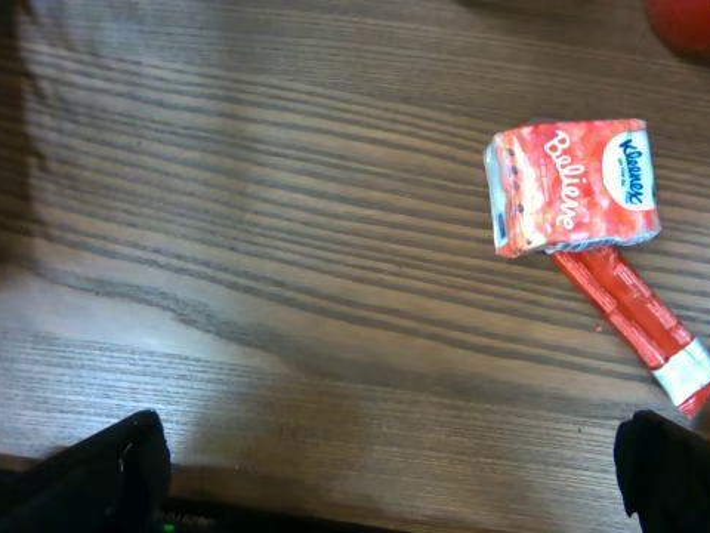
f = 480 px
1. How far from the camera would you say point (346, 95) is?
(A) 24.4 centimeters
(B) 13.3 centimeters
(A) 24.4 centimeters
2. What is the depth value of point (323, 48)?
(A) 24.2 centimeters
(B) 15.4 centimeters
(A) 24.2 centimeters
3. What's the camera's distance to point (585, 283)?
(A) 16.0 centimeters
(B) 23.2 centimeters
(B) 23.2 centimeters
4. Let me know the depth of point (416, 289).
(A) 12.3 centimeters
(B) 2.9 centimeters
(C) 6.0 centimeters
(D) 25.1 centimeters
(D) 25.1 centimeters
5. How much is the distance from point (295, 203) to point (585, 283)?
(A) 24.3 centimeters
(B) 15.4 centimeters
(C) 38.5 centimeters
(B) 15.4 centimeters
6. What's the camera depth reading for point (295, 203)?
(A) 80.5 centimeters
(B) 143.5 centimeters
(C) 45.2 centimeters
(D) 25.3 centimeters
(D) 25.3 centimeters
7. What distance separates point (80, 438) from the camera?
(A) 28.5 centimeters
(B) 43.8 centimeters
(A) 28.5 centimeters
